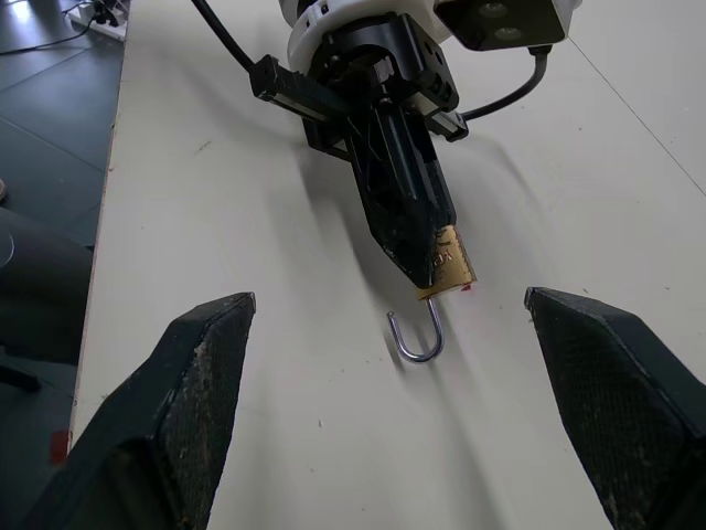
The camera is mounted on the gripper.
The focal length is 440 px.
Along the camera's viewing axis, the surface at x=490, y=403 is 7.2 inches out.
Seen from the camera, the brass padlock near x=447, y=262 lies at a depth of 6.7 inches.
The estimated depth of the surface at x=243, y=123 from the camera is 9.7 inches.
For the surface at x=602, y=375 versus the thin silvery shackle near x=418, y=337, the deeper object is the thin silvery shackle near x=418, y=337.
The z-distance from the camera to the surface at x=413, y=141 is 6.8 inches.
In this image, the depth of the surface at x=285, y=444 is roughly 6.2 inches.
